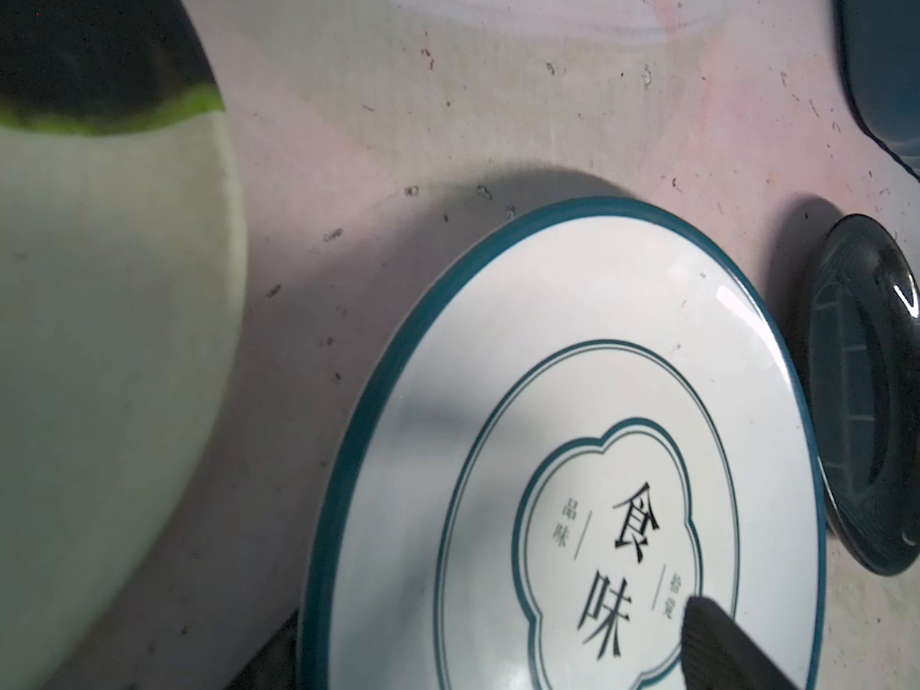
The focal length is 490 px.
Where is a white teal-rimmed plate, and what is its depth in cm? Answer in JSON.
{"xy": [574, 471], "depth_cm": 12.6}
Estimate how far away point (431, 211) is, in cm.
12.2
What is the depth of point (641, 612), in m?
0.137
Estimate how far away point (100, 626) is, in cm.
7.9
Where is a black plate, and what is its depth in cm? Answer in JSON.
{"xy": [866, 361], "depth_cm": 24.1}
